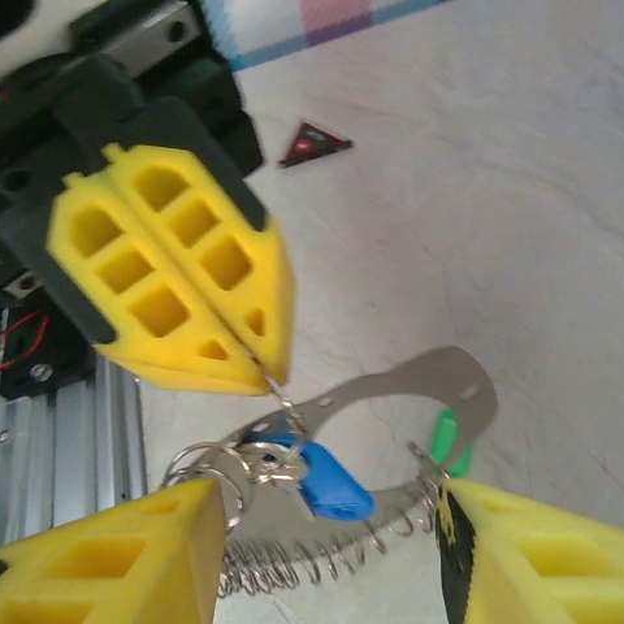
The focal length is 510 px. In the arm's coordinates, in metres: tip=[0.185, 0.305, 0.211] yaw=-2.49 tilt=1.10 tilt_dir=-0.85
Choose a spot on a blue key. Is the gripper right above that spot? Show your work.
Blue key: at (330, 479)
Going straight down, the gripper lands at: (385, 623)
Error right in the image: about -0.004 m
Error up in the image: about 0.017 m
Image right, in the arm's axes = (cos(yaw), sin(yaw)) = (cos(-2.49), sin(-2.49)) = (-0.795, -0.606)
Image up, in the arm's axes = (-sin(yaw), cos(yaw)) = (0.606, -0.795)
Move = error right * image right + error up * image up = -0.004 * (-0.795, -0.606) + 0.017 * (0.606, -0.795) = (0.013, -0.011) m
New position = tip + move = (0.185, 0.305) + (0.013, -0.011) = (0.198, 0.294) m
Length of the move = sqrt(0.013^2 + (-0.011)^2) = 0.017 m
Lined up (within 0.02 m)? 0.017 < 0.02, so yes
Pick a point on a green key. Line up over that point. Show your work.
Green key: at (447, 442)
Going straight down, the gripper lands at: (385, 623)
Error right in the image: about 0.044 m
Error up in the image: about 0.090 m
Image right, in the arm's axes = (cos(yaw), sin(yaw)) = (cos(-2.49), sin(-2.49)) = (-0.795, -0.606)
Image up, in the arm's axes = (-sin(yaw), cos(yaw)) = (0.606, -0.795)
Move = error right * image right + error up * image up = 0.044 * (-0.795, -0.606) + 0.090 * (0.606, -0.795) = (0.020, -0.098) m
New position = tip + move = (0.185, 0.305) + (0.020, -0.098) = (0.205, 0.207) m
Length of the move = sqrt(0.020^2 + (-0.098)^2) = 0.100 m
Already lined up (within 0.02 m)? 0.100 >= 0.02, so no
